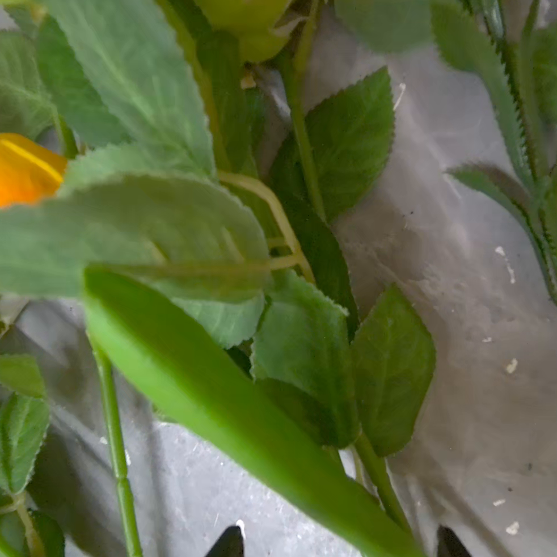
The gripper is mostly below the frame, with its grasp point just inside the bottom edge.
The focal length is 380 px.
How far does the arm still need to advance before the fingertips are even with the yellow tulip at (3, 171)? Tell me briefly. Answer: Roughly 1.8 inches ahead of the tips.
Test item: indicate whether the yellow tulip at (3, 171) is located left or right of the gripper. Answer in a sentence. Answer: Pretty sure it's left.
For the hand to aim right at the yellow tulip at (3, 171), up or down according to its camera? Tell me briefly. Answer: Up, as the camera sees it.
